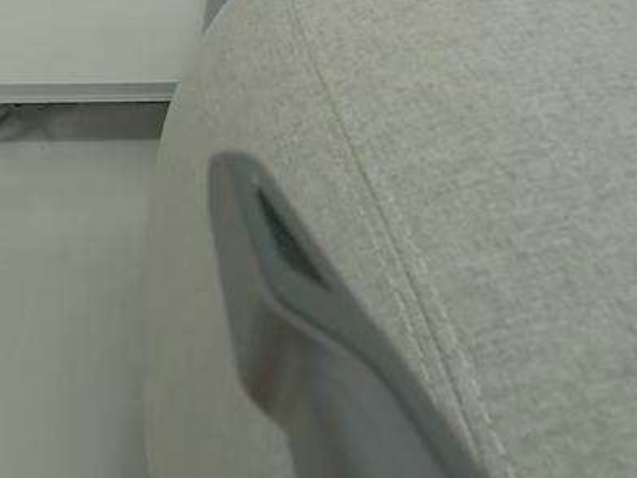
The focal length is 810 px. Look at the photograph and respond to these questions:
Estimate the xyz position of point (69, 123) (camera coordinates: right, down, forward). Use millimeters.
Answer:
(-234, -108, 745)

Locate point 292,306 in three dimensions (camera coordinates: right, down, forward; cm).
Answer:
(-0.3, 0.6, 8.1)

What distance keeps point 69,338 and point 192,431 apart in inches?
12.11

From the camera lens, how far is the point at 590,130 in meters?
0.240

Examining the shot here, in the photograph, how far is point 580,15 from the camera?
0.935ft

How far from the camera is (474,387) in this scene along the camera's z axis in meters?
0.192

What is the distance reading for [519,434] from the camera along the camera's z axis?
18.2 centimetres

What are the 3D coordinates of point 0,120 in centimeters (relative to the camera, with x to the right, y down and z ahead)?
(-29.5, -10.9, 71.8)

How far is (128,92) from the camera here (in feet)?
2.244

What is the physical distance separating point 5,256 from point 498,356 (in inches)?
19.82

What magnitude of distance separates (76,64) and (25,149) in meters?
0.110

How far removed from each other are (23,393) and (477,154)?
0.404 metres

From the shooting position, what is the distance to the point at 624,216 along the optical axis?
217 mm

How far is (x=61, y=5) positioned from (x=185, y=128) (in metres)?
0.323

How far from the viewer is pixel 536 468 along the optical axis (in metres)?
0.178

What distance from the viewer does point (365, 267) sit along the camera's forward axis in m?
0.222

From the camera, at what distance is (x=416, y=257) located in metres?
0.217
